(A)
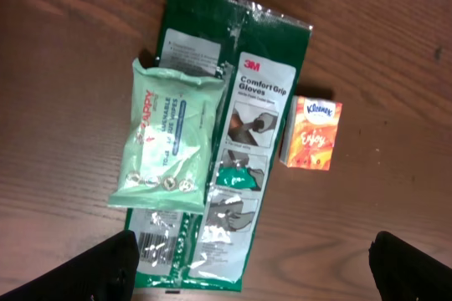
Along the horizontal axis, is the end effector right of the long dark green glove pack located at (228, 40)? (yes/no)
yes
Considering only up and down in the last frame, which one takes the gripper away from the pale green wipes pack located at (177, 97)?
down
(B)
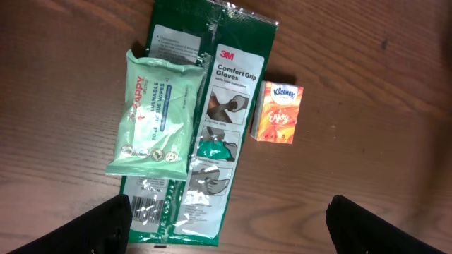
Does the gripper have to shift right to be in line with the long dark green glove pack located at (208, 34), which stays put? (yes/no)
no
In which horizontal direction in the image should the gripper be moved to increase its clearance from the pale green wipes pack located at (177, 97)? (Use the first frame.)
right
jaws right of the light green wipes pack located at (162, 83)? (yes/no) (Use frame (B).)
yes
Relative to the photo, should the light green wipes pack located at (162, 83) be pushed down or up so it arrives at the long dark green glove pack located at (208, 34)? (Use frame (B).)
up
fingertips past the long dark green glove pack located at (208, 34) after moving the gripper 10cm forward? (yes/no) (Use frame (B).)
no
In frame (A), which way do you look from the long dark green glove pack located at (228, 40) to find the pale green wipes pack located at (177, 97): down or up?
down
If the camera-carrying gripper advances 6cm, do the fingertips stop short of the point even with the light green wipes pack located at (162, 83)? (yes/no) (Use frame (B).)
yes
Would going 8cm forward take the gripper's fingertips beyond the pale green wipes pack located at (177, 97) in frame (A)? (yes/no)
no
